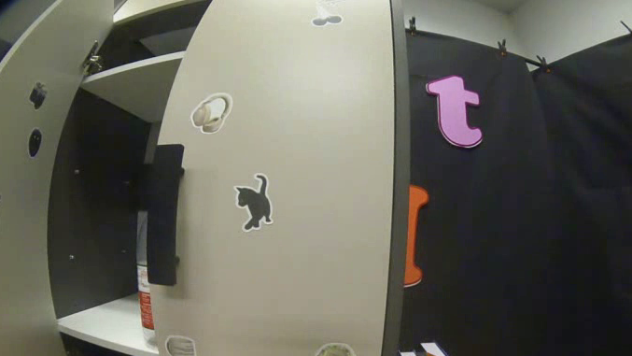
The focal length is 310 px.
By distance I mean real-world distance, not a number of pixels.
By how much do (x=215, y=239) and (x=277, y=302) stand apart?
0.086m

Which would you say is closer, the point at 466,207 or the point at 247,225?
the point at 247,225

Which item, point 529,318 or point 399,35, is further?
point 529,318

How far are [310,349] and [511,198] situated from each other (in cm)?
80.2

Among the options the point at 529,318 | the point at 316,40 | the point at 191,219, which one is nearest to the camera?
the point at 191,219

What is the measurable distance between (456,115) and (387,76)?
63.9 cm

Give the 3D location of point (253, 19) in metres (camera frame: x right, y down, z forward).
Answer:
(-0.080, -0.233, 0.326)

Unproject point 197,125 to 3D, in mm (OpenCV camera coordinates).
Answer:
(-116, -63, 277)

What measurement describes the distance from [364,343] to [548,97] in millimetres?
1140

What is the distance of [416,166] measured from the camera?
0.799 metres

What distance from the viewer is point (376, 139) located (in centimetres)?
28.6

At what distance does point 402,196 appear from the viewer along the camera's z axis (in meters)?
0.277

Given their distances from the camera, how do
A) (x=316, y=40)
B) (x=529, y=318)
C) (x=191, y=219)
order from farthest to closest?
(x=529, y=318)
(x=316, y=40)
(x=191, y=219)

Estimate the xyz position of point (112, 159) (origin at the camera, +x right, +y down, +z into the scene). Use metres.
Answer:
(-0.402, -0.066, 0.498)

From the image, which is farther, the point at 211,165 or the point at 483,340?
the point at 483,340

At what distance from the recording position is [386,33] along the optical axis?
1.070 ft

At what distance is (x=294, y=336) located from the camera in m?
0.239

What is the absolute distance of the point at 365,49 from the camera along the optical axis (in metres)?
0.315

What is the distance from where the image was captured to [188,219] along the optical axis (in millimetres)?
255

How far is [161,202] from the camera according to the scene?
222 millimetres

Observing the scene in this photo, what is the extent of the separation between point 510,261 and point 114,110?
1088 mm

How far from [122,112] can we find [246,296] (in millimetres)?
526

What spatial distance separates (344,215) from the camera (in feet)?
0.872
